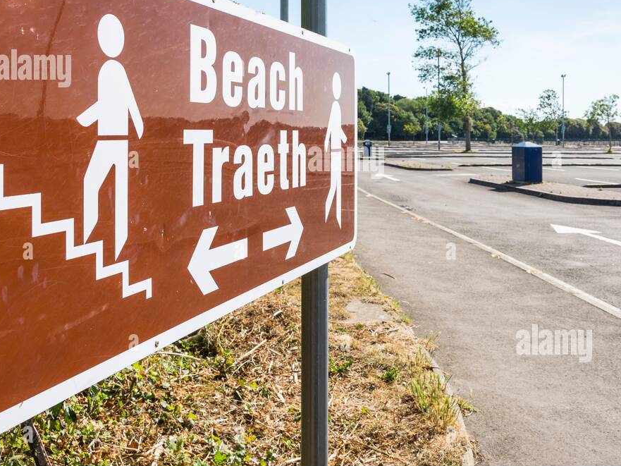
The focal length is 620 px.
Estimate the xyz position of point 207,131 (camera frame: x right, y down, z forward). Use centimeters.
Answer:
(-24, -24, 146)

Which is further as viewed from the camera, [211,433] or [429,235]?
[429,235]

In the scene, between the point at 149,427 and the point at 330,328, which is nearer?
the point at 149,427

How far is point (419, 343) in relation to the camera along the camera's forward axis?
5.34 meters

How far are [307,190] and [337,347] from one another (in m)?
3.19

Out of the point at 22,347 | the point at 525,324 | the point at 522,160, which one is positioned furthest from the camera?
the point at 522,160

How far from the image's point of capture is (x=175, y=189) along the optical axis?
1347 mm

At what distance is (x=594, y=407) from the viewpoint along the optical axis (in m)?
4.35

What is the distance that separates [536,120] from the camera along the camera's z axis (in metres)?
67.9

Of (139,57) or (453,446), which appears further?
(453,446)

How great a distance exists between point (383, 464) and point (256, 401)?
3.49 ft

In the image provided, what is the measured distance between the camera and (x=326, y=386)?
2.10m

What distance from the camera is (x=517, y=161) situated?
2101 cm

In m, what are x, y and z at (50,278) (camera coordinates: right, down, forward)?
(-0.42, 0.07, 1.04)

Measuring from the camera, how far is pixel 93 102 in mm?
1097

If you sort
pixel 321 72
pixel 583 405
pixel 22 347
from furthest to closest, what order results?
pixel 583 405, pixel 321 72, pixel 22 347

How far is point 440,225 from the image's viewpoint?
12836mm

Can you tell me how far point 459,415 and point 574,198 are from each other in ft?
45.7

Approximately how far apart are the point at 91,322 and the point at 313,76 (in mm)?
1155

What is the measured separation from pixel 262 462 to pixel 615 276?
6.52m

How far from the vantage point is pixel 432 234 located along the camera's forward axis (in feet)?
38.6

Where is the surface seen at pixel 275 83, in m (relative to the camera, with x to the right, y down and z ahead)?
(-0.10, -0.43, 1.76)

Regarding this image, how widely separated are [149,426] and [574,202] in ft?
49.4
